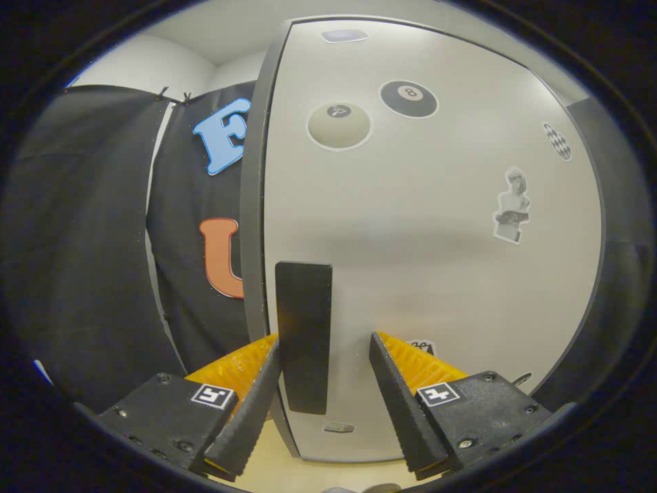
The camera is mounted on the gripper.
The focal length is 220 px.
Operator: closer one? point (228, 185) / point (462, 271)
Robot: point (462, 271)
Operator: Depth to point (170, 242), please. Answer in cm. Digits only.
Robot: 75.1
Operator: camera to point (429, 216) distance pls
Answer in cm. Digits only.
Robot: 13.6
Operator: i need the depth for point (294, 281)
Answer in cm. Digits only.
Robot: 11.7
Operator: Need depth of point (473, 307) from the camera. Answer in cm. Digits only.
Robot: 13.5
Operator: How far away from the viewer does point (180, 242) sit? Answer in cm. Digits only.
Robot: 75.0
Operator: Calculate the distance from point (462, 271) to point (228, 185). Answer in cm. Digits only.
Robot: 81.0
